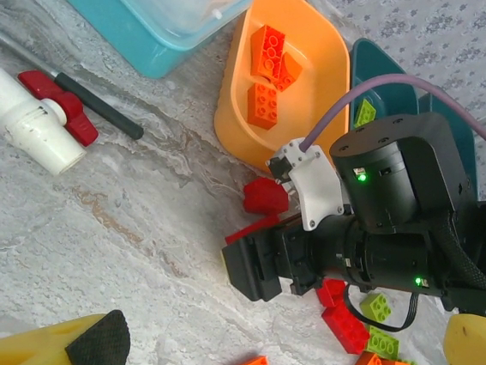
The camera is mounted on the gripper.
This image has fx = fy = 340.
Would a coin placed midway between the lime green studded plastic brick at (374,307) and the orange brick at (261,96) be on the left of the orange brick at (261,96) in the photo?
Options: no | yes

no

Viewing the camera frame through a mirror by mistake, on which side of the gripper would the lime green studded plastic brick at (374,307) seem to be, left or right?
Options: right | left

left

